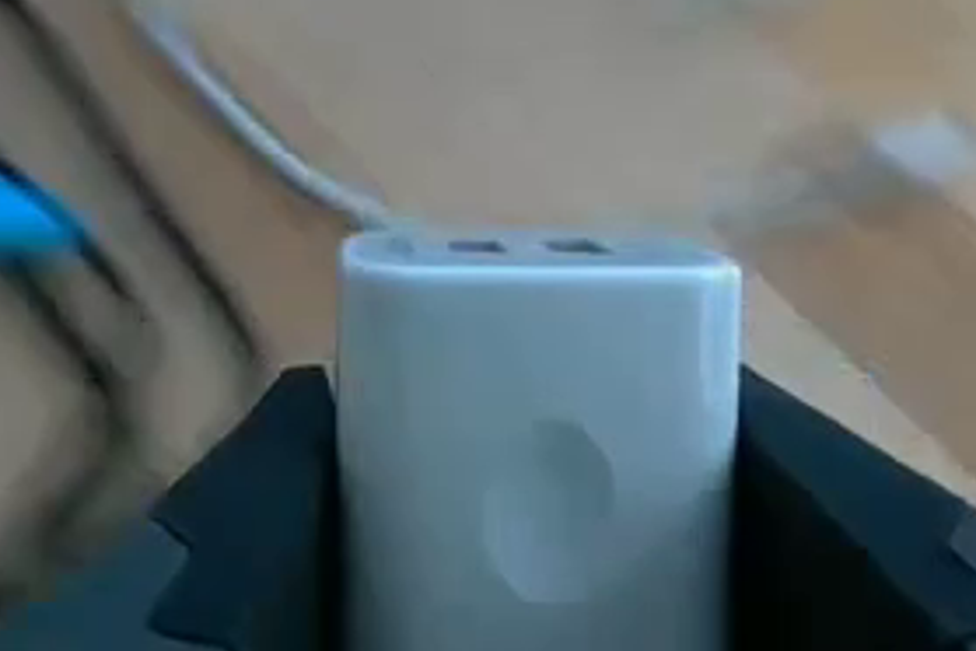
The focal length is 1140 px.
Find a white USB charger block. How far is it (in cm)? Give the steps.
Position in the image: (540, 344)
Edge pixels: (345, 494), (730, 502)
Size in the image = √((730 - 345)² + (502 - 494)²) = 385 px
Physical size ≈ 2.8 cm
Depth = focal length · physical size / size in the image = 1140 · 2.8 / 385 = 8.3 cm
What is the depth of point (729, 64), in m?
0.26
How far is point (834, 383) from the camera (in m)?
0.22
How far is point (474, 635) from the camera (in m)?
0.08
